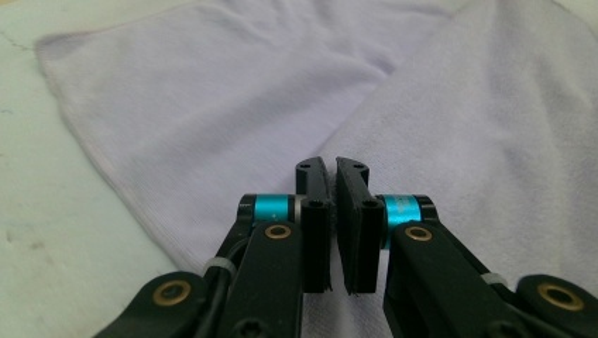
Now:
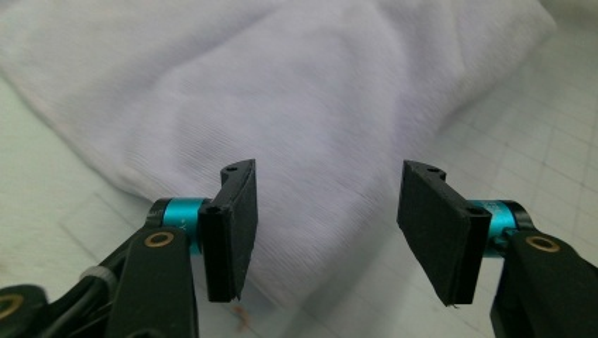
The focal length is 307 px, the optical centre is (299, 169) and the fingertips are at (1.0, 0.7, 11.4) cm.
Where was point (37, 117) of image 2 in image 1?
[102, 179]
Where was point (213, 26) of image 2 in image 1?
[278, 87]
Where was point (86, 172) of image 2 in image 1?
[150, 248]
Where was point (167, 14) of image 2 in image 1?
[230, 69]
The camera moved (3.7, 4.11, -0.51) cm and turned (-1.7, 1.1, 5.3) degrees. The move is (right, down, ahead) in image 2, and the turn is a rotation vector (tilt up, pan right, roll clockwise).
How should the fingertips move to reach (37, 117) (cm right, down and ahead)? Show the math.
Same point in image 1: (102, 179)
Lens distortion: small
Corrected for the turn = (102, 179) rotated by (1.7, -1.1, -5.3) degrees = (95, 189)
Shift in y = 189 − 117 = 72 px
Pixels from centre = 189 − 169 = 20 px
Depth = (focal length × move down − pixels from centre × move ahead) ÷ shift = (307 × 4.11 − 20 × (-0.51)) ÷ 72 = (1261.77 − (-10.2)) ÷ 72 = 1271.97 ÷ 72 = 17.7 cm
Right of the camera ≈ -15.3 cm
Down from the camera ≈ -3.0 cm
Offset = (right, down, depth) − fingertips = (-15.3, -3.0, 17.7) − (1.0, 0.7, 11.4) = (-16.3, -3.7, 6.3) cm
Between the fingers? no
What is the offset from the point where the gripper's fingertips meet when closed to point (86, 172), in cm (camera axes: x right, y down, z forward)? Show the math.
Same point in image 1: (150, 248)
Lens distortion: small
Corrected for the turn = (150, 248) rotated by (1.7, -1.1, -5.3) degrees = (151, 253)
Shift in y = 253 − 172 = 81 px
Pixels from centre = 253 − 169 = 84 px
Depth = (focal length × move down − pixels from centre × move ahead) ÷ shift = (307 × 4.11 − 84 × (-0.51)) ÷ 81 = (1261.77 − (-42.84)) ÷ 81 = 1304.61 ÷ 81 = 16.1 cm
Right of the camera = (x − centre x) × depth ÷ focal length = (86 − 299) × 16.1 ÷ 307 = -11.2 cm
Down from the camera = (y − centre y) × depth ÷ focal length = (172 − 169) × 16.1 ÷ 307 = 0.2 cm
Offset = (right, down, depth) − fingertips = (-11.2, 0.2, 16.1) − (1.0, 0.7, 11.4) = (-12.2, -0.5, 4.7) cm
Between the fingers? no
